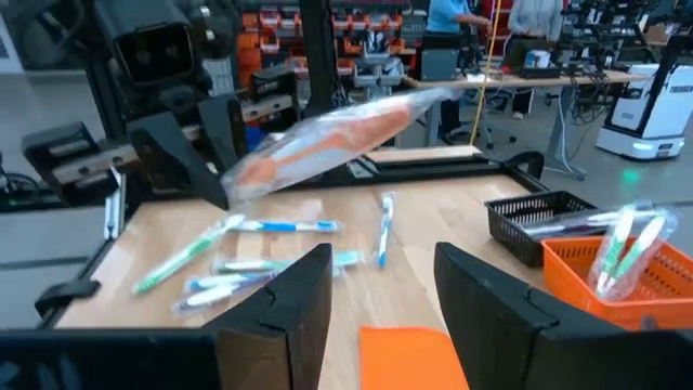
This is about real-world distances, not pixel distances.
Length of the straight line joining point column 285, row 299 and point column 380, row 93?
That's roughly 2265 millimetres.
Range to point column 394, row 238?
Approximately 532 millimetres.
Can you tell how far point column 561, row 196 is from the camera?
It's roughly 552 millimetres from the lens.
